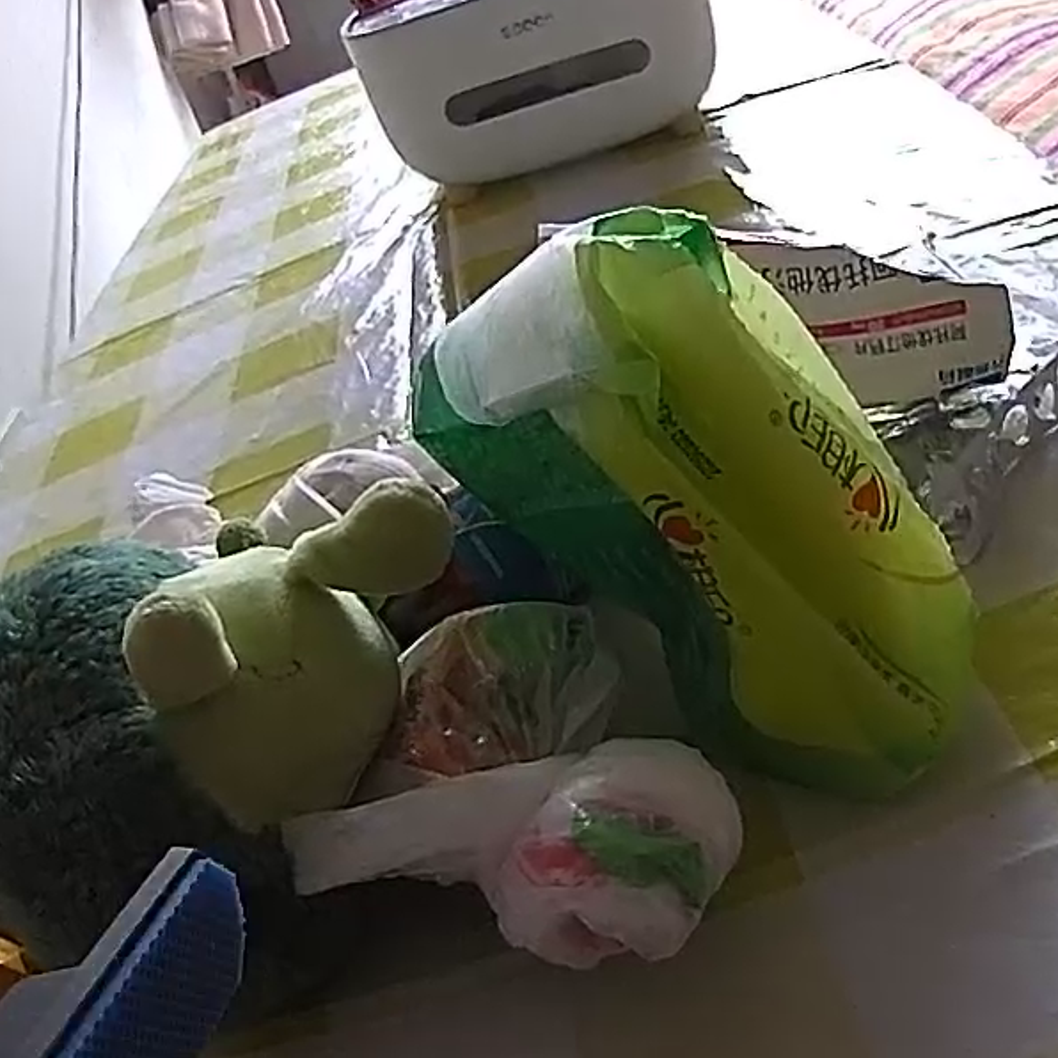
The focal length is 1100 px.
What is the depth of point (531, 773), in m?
0.201
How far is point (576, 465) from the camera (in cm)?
24.1
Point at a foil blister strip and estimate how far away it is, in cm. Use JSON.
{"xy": [991, 442], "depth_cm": 29.5}
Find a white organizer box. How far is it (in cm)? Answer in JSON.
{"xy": [529, 61], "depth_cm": 52.9}
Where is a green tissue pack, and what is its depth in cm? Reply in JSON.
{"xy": [751, 540], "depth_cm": 20.8}
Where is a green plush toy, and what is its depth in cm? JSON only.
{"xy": [201, 682], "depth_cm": 18.9}
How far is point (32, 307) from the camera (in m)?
0.947
